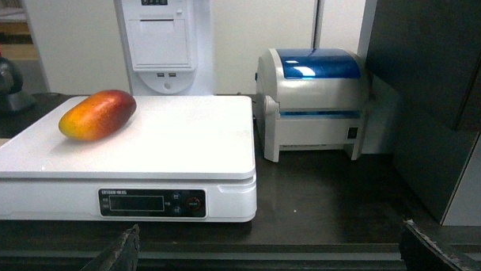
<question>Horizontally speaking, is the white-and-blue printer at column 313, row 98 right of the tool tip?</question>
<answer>yes</answer>
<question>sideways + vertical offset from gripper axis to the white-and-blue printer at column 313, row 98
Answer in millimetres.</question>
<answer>It's 109mm to the right and 94mm down in the gripper's frame.</answer>
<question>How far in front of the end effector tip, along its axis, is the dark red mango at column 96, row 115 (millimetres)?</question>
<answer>Roughly 326mm ahead of the tips.</answer>
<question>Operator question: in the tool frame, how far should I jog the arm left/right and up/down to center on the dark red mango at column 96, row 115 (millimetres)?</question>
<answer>Aligning the claw with the dark red mango at column 96, row 115 in the tool frame takes 200mm to the left and 86mm down.</answer>
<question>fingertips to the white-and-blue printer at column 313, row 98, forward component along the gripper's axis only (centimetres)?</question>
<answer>Roughly 42.4cm.</answer>
